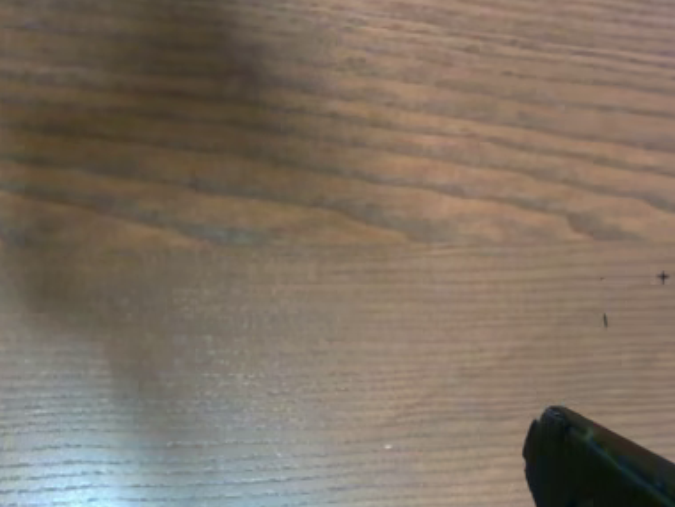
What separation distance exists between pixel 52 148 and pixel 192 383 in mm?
105

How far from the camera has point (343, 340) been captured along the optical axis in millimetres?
238

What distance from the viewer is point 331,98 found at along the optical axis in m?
0.246

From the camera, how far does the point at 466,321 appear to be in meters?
0.257

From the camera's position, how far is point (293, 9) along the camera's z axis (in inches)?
9.63

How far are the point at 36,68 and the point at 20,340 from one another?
104 millimetres

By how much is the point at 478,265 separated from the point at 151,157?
0.146 metres

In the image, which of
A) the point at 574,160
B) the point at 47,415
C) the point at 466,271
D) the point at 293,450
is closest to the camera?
the point at 47,415

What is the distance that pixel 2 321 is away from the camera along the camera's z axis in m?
0.196

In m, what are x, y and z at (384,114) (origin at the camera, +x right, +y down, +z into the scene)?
(0.019, -0.060, 0.253)

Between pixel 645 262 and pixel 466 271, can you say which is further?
pixel 645 262

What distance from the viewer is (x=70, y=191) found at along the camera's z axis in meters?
0.208

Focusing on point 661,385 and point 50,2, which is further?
point 661,385

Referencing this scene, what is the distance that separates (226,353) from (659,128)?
23.5 cm

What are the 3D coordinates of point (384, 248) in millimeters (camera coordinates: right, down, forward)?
(19, -2, 248)

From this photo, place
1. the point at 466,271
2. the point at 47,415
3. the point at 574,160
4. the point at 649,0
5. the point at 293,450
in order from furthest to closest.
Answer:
1. the point at 649,0
2. the point at 574,160
3. the point at 466,271
4. the point at 293,450
5. the point at 47,415

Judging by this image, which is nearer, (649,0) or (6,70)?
(6,70)

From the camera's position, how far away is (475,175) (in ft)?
0.869

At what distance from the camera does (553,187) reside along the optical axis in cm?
27.7

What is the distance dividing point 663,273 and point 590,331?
4.9cm

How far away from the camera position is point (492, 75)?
273 mm

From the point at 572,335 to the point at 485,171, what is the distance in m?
0.082

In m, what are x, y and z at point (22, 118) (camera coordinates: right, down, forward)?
(-0.120, -0.052, 0.204)
